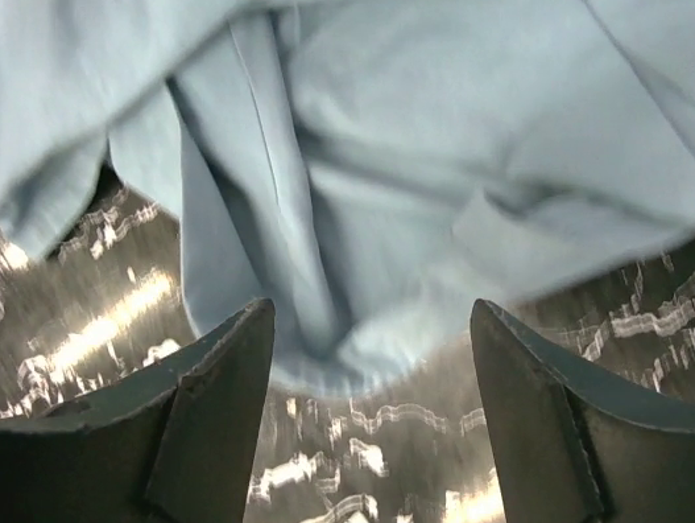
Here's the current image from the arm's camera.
[request] What is the direct line distance between the surface at (433, 375) and the surface at (586, 396)? Round it. Say it as you would aloud.
[reply] Nineteen centimetres
[request] Between the surface at (284, 350) and the surface at (586, 396), which is further from where the shot was taken?
[reply] The surface at (284, 350)
[request] How much is the distance from the surface at (284, 350) to the surface at (340, 83)? Round it. Say it as you would aloud.
[reply] Fourteen centimetres
[request] Need depth of the surface at (340, 83) from the camera. Round it. Say it as you would aloud.
[reply] Twenty-five centimetres
[request] How much distance separates the camera from the surface at (280, 268)? Round it. Say it as you would aloud.
[reply] Twenty-seven centimetres
[request] Quick sanity check: the surface at (433, 375) more than 60 centimetres out from the camera? Return a boolean.
[reply] False
